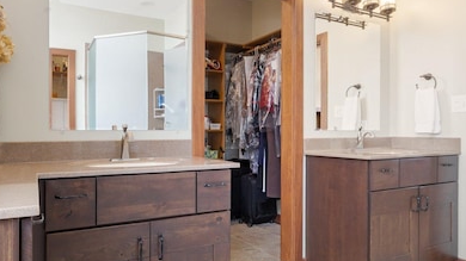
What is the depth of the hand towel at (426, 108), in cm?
284.4
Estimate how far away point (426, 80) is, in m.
2.86
